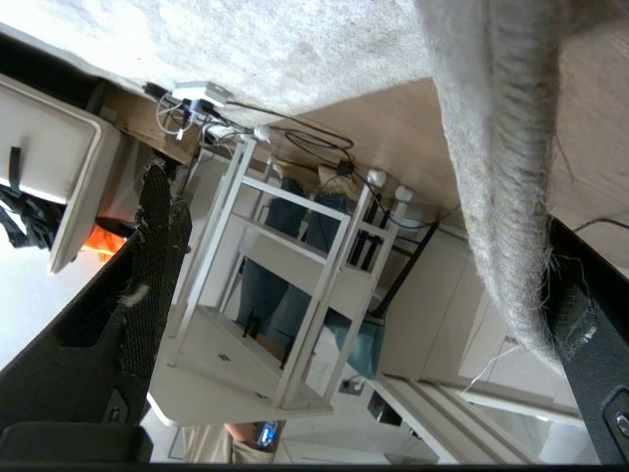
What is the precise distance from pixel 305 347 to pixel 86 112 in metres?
0.983

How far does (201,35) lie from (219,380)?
1006mm

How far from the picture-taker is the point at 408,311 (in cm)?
244.9

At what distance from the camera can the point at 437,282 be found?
2.500 m

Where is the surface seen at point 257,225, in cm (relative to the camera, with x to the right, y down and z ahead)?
(-21.0, -3.9, 158.9)

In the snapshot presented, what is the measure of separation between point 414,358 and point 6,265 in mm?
2167

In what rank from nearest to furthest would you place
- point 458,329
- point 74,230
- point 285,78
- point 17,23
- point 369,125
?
point 285,78 < point 369,125 < point 17,23 < point 74,230 < point 458,329

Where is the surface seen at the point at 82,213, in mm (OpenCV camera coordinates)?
(-791, -77, 1457)

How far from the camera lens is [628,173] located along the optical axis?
0.552 metres

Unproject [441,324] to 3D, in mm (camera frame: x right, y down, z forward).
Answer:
(768, 534, 2574)

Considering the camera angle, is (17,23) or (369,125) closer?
(369,125)

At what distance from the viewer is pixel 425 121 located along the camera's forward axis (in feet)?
2.230

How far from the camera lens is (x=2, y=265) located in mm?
1900

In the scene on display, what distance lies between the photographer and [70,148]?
4.302ft

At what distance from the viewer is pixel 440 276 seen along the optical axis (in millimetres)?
2495

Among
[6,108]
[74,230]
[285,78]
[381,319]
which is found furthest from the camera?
[381,319]

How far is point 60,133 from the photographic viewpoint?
129.0cm

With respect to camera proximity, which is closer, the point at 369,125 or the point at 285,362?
the point at 369,125

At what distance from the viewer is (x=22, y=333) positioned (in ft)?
6.495

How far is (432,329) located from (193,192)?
158.8 cm

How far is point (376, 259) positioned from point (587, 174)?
847mm

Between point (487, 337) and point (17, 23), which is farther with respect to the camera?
point (487, 337)

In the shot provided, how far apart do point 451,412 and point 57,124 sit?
2321 millimetres
